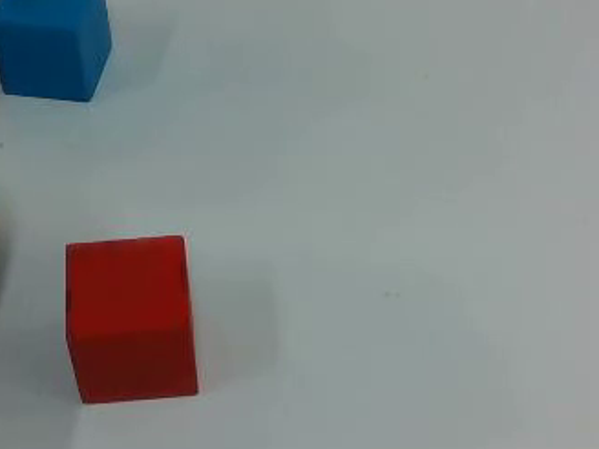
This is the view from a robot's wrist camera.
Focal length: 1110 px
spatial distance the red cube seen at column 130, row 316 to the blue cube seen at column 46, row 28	19 centimetres.
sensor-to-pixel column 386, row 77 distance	60 centimetres.
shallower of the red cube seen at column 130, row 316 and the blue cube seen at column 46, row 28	The red cube.
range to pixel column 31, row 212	53 centimetres.
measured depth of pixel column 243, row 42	62 centimetres.
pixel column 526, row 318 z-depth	49 centimetres.
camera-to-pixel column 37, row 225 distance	53 centimetres.
